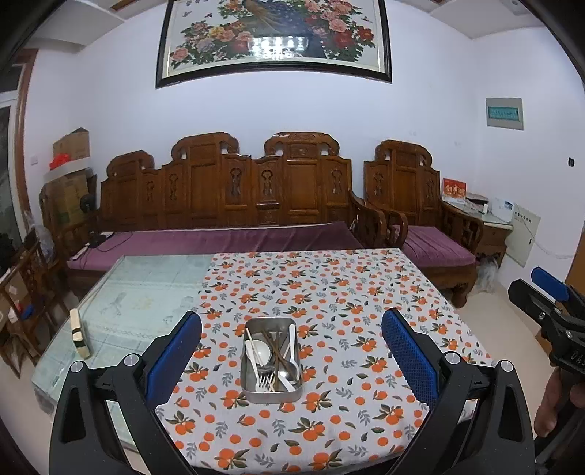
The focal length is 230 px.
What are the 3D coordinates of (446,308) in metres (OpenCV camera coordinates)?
(0.512, 0.200, 0.601)

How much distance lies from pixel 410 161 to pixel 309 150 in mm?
802

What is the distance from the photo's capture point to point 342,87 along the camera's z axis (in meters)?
1.29

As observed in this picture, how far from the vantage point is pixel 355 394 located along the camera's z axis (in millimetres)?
387

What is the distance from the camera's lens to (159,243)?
4.215ft

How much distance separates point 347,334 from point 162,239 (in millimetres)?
1341

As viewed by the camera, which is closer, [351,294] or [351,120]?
[351,294]

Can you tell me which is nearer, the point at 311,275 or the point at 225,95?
the point at 311,275

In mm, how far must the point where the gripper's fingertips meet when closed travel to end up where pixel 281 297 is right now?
571

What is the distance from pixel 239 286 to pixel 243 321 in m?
0.17

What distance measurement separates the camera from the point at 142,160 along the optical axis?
1396mm

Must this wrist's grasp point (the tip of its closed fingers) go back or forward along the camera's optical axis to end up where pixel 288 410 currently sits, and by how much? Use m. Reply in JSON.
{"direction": "forward", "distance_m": 0.229}

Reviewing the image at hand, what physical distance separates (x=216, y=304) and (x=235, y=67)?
5.142 feet

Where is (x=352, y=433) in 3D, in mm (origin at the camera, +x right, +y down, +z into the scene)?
(113, 348, 305)

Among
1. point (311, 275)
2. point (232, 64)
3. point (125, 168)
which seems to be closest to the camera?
point (311, 275)

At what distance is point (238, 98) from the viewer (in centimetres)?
130.0

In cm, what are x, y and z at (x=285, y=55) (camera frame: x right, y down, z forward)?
(-5.0, -137.1, 115.6)

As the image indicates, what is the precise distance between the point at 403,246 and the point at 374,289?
1.969 ft

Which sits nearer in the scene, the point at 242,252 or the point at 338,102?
the point at 242,252

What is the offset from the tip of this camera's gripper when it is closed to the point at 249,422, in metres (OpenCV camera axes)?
(-0.082, 0.299, 0.200)

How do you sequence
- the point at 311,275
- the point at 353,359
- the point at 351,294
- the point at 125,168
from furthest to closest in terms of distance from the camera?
the point at 125,168
the point at 311,275
the point at 351,294
the point at 353,359

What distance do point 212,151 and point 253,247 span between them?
788 mm

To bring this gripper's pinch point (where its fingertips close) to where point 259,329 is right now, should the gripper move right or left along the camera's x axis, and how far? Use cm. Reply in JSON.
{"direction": "left", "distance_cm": 8.3}

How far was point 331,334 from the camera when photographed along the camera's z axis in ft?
1.81

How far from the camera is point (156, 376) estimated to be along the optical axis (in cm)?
6.4

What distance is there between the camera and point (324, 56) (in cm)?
116.4

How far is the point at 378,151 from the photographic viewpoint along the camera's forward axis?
4.836ft
